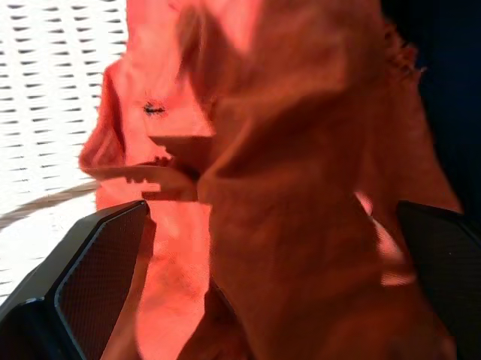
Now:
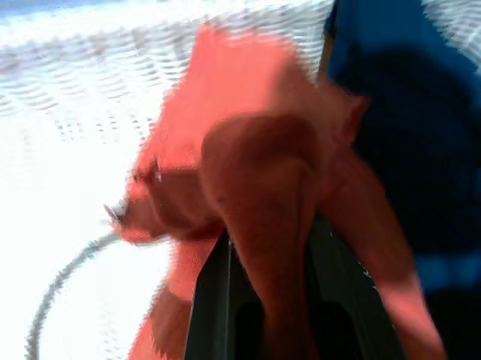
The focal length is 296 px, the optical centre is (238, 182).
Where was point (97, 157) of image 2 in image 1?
out of view
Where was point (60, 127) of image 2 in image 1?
out of view
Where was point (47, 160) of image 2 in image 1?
out of view
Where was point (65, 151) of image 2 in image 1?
out of view
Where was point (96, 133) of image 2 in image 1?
out of view
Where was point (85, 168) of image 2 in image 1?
out of view
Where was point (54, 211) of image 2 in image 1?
out of view
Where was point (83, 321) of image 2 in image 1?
out of view
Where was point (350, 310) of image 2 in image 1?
on the gripper
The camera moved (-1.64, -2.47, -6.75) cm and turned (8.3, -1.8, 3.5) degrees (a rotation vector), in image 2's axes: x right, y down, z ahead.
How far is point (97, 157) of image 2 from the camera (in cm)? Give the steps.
Match in image 1: out of view, so can't triangulate
Depth: about 17.5 cm
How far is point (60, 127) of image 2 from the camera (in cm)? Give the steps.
Match in image 1: out of view, so can't triangulate
Depth: about 17.3 cm
